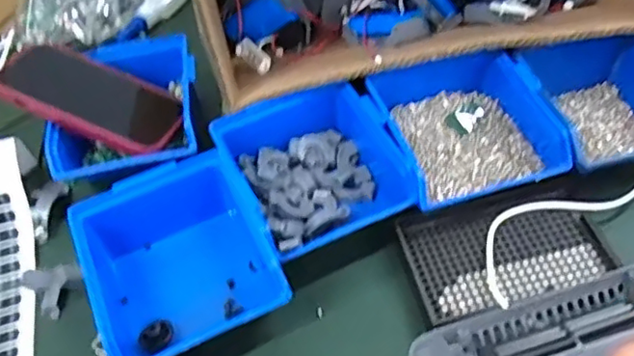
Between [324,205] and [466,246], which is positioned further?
[324,205]

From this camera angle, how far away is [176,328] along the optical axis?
0.43 metres

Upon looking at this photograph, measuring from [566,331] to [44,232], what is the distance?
0.40 m

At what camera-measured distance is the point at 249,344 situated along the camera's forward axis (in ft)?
1.38

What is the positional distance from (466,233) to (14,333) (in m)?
0.34

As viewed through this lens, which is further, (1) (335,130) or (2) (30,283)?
(1) (335,130)

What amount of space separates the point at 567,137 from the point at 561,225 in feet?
0.21

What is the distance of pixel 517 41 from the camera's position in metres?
0.49

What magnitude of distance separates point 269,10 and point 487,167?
0.744ft

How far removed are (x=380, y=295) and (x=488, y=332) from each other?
0.266ft

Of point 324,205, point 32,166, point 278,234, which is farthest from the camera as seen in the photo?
point 32,166

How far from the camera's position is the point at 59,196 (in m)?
0.53

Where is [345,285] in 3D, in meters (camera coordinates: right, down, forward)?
(0.020, 0.077, 0.441)

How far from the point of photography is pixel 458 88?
20.95 inches

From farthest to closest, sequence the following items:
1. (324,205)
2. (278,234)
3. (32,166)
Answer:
(32,166), (324,205), (278,234)

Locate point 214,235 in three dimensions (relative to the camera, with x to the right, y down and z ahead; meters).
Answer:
(-0.081, 0.046, 0.485)

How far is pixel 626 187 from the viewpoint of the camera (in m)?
0.46

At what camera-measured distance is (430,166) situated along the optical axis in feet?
1.59

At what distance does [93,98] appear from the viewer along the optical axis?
0.71m

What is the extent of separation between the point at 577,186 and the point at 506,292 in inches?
4.29

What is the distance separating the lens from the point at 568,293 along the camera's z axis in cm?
39.0

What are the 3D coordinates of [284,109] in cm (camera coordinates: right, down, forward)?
(-2.6, -5.6, 49.7)

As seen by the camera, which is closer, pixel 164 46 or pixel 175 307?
pixel 175 307
